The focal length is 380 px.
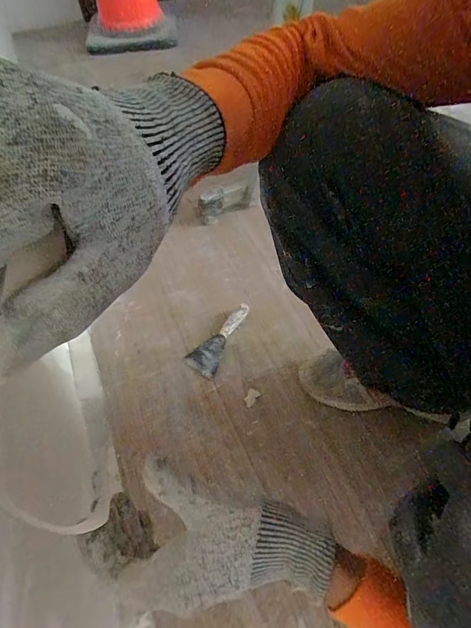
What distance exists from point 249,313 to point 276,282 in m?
0.10

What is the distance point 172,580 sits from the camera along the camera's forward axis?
0.827 feet

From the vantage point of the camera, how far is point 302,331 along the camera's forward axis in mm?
754

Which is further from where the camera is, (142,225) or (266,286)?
(266,286)

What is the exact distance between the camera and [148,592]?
25.0cm

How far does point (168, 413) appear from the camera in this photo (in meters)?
0.67

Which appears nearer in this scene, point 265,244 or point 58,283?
point 58,283

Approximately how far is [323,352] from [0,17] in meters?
0.75

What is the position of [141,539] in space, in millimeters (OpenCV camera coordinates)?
(-75, 179, 303)

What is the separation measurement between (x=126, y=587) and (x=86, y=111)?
0.28 m

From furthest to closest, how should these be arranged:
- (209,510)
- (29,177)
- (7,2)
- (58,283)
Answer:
1. (7,2)
2. (209,510)
3. (58,283)
4. (29,177)

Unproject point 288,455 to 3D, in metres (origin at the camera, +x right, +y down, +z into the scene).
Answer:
(0.088, 0.235, 0.634)

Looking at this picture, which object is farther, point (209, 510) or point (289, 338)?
point (289, 338)

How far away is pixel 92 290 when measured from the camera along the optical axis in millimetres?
149

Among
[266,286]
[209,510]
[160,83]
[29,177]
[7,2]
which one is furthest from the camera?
[266,286]

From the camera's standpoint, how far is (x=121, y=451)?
629 millimetres

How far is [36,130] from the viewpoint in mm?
115

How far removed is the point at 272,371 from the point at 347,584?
1.438ft

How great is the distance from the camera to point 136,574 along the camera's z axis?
253 mm

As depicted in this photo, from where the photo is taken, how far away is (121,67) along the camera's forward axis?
1.534 ft

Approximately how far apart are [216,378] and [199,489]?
44.7cm

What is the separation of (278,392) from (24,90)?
2.041 feet

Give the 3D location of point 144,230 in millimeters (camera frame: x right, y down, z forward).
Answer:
(-39, -36, 163)
